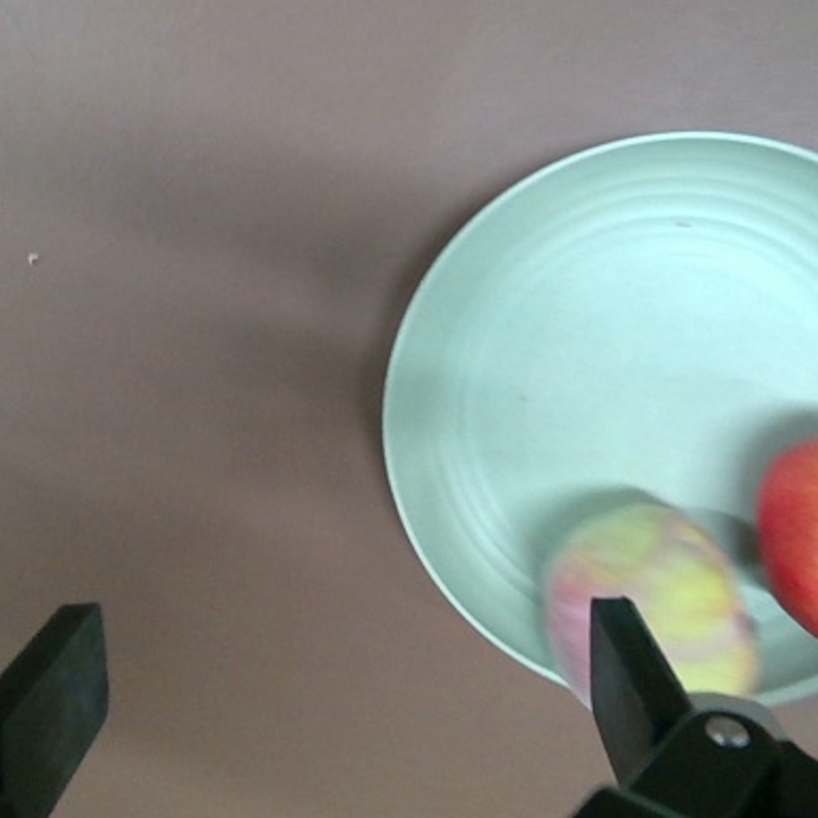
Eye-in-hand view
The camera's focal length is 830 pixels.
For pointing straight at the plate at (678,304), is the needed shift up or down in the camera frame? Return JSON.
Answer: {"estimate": "up"}
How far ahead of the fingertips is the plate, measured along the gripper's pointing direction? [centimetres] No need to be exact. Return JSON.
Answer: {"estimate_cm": 16}
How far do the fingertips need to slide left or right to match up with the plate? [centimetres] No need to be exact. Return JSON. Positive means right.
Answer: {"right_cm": 12}
